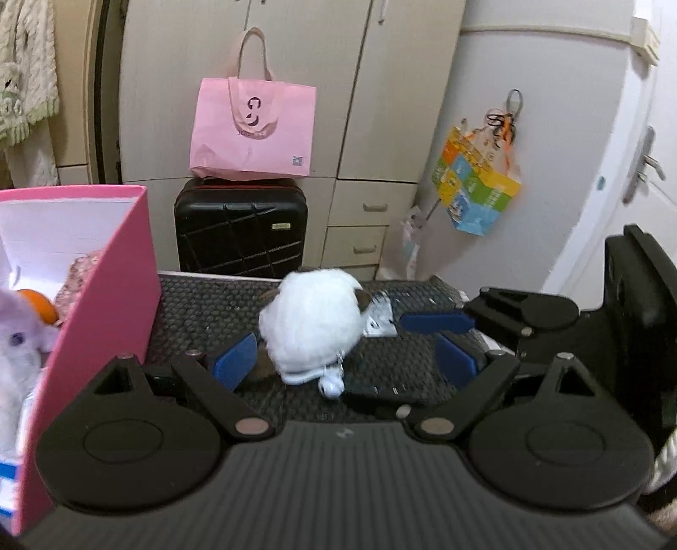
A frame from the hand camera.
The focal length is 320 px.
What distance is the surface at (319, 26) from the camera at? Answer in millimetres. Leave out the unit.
711
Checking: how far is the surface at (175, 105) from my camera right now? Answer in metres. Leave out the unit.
0.706
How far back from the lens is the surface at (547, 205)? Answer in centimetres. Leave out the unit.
63.6
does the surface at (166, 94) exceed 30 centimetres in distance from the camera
Yes.
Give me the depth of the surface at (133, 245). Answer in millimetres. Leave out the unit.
184
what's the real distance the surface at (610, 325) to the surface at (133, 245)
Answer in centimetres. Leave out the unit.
30.8
